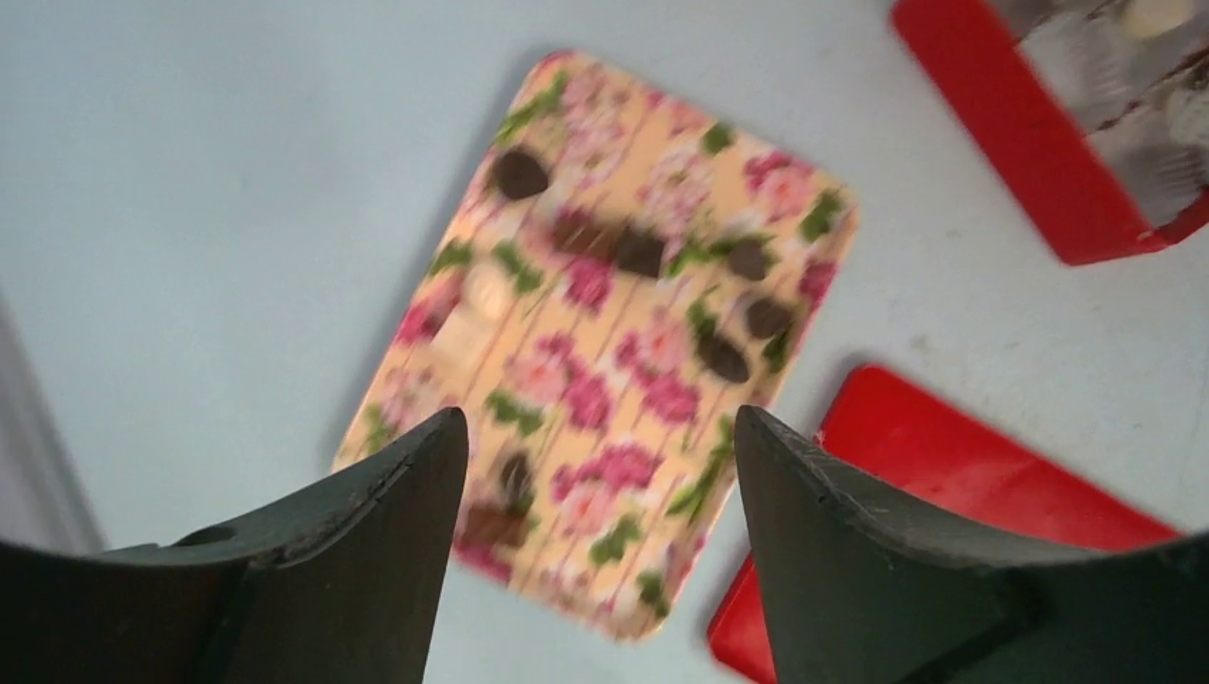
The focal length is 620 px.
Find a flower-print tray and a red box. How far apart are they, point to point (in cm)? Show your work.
Flower-print tray: at (589, 392), depth ≈ 36.5 cm
Red box: at (1077, 203), depth ≈ 33.3 cm
Offset in the image plane ≈ 28.9 cm
Depth offset = 36.5 − 33.3 = 3.2 cm
Straight-line distance = √(offset in the image plane² + depth offset²) = √(28.9² + 3.2²) = 29.1 cm
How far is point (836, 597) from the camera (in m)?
0.085
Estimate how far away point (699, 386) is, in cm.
36.6
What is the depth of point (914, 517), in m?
0.079
